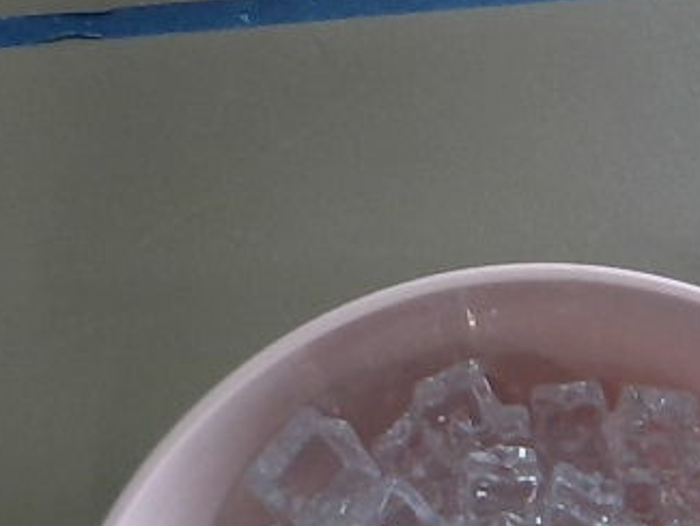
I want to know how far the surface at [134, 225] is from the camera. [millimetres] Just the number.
308
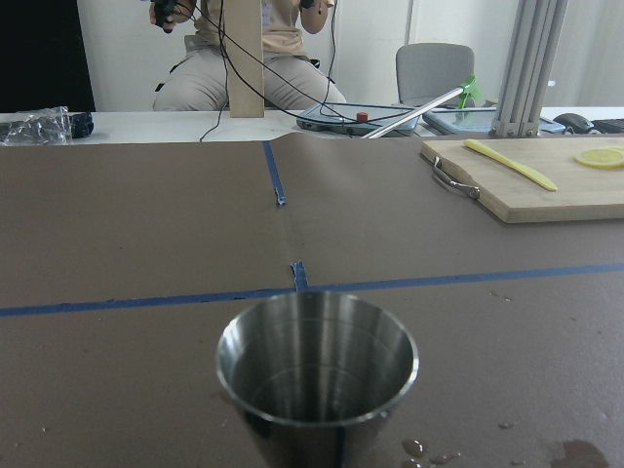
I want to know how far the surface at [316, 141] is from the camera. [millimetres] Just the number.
680
